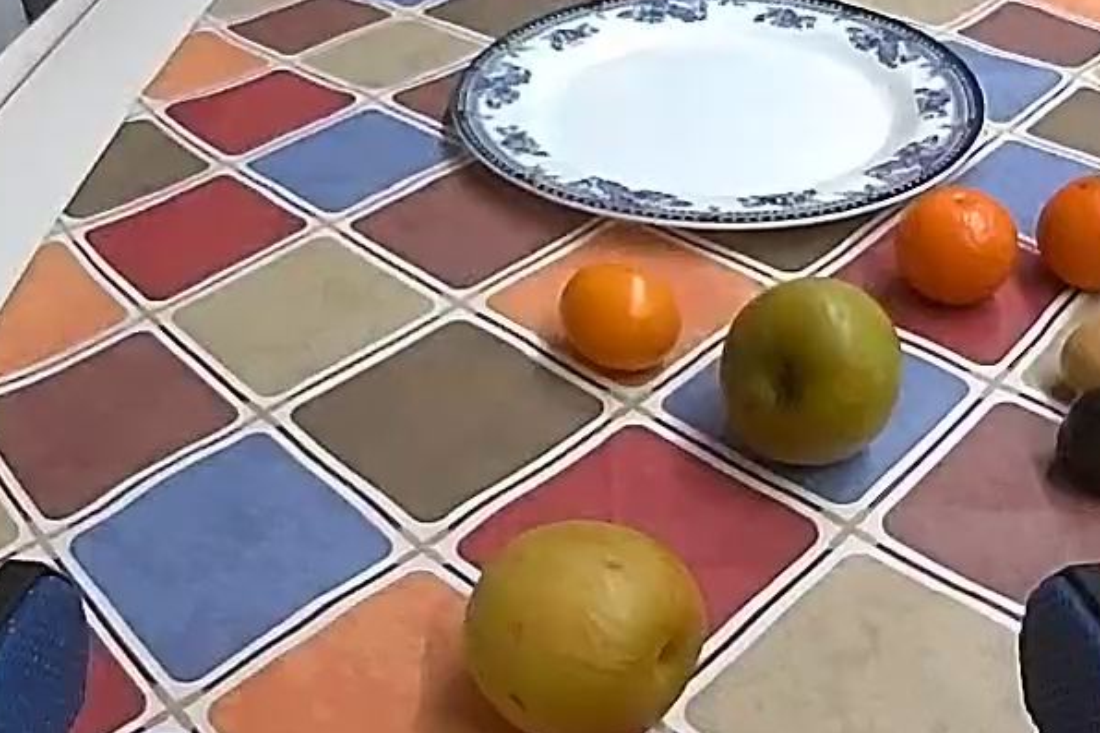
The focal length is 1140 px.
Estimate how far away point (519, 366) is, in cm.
34.0
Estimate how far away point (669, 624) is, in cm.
21.3
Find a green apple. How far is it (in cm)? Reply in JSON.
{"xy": [811, 373], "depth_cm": 27.3}
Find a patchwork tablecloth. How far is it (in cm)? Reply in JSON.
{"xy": [272, 528], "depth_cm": 28.7}
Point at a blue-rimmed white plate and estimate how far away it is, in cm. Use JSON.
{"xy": [890, 78], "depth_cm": 47.5}
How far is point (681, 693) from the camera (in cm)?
22.2
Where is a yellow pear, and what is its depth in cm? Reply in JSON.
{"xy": [585, 632], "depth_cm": 20.8}
